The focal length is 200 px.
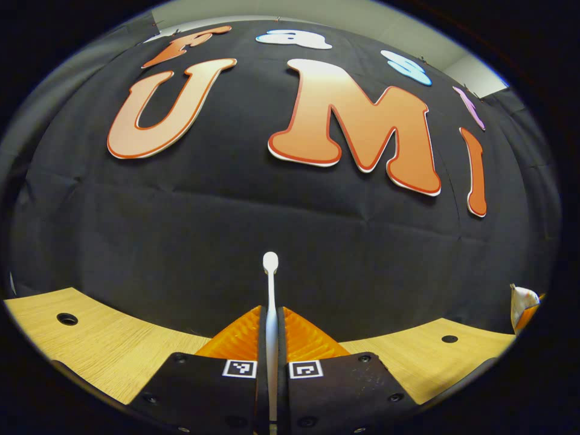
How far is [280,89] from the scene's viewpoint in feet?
1.00

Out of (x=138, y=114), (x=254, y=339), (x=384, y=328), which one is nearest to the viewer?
(x=254, y=339)

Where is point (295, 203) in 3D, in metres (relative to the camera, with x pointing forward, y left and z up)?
(0.307, -0.008, 0.025)

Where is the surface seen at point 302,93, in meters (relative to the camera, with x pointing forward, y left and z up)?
(0.297, -0.032, 0.268)

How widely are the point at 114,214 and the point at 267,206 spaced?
0.31 meters

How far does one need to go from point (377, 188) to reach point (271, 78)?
329mm

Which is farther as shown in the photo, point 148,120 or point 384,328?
point 384,328

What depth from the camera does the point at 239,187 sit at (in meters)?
0.30

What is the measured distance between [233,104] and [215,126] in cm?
6.4

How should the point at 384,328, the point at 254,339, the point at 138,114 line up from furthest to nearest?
the point at 384,328 > the point at 138,114 > the point at 254,339

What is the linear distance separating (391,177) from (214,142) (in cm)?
32.6

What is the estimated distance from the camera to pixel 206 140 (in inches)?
11.41

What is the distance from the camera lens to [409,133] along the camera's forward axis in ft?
1.05

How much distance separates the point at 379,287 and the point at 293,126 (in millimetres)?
377

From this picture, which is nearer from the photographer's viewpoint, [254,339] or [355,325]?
[254,339]

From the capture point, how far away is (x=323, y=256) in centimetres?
31.4

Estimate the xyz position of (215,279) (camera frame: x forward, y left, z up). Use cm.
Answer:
(28.9, 12.2, -11.8)

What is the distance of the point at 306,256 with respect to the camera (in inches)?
12.19

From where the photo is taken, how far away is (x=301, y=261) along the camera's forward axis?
1.014ft

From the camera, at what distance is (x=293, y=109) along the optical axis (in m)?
0.30

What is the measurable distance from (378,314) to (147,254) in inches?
18.87

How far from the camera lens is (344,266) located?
1.047 feet

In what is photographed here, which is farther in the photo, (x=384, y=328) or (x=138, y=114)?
(x=384, y=328)
